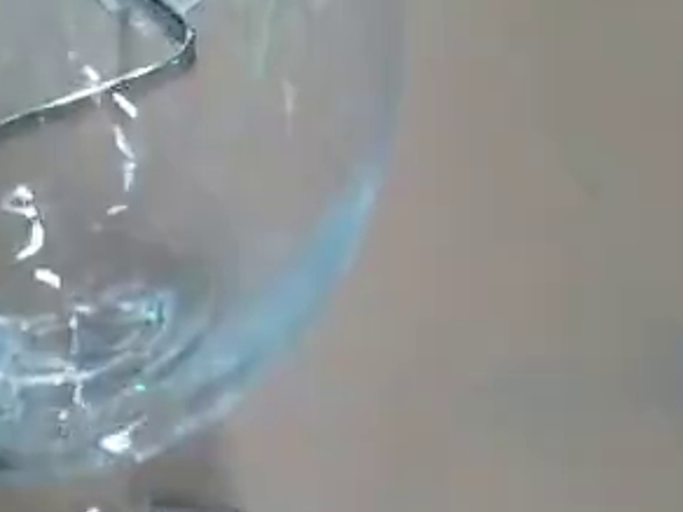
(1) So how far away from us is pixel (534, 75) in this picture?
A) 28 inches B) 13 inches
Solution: B
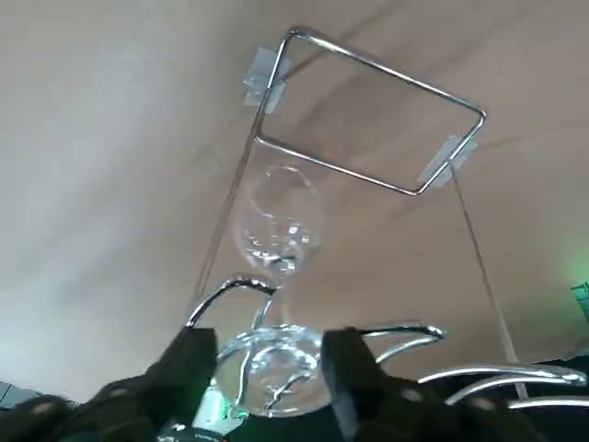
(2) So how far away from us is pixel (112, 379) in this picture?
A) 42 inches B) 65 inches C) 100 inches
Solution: A
